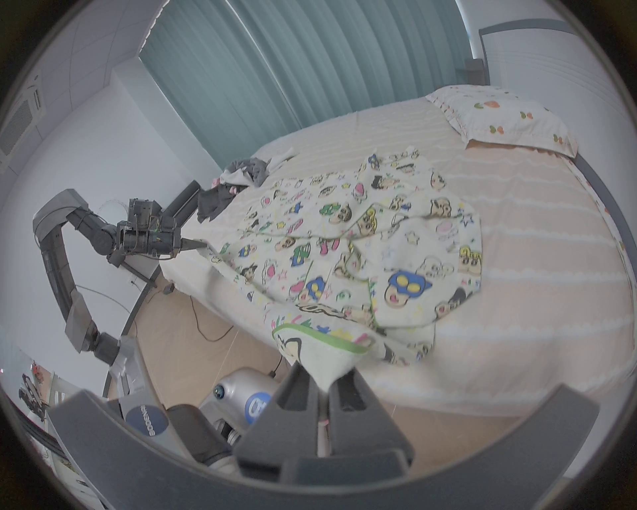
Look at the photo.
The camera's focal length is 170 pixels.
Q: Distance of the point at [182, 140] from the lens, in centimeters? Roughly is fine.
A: 183 cm
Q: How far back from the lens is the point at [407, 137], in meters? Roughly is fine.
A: 0.46 m
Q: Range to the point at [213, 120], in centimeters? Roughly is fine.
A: 165 cm
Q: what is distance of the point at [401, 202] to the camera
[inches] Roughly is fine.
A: 11 in
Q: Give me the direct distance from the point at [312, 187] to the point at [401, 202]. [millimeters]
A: 271 mm
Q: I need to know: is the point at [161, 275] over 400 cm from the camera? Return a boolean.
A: false
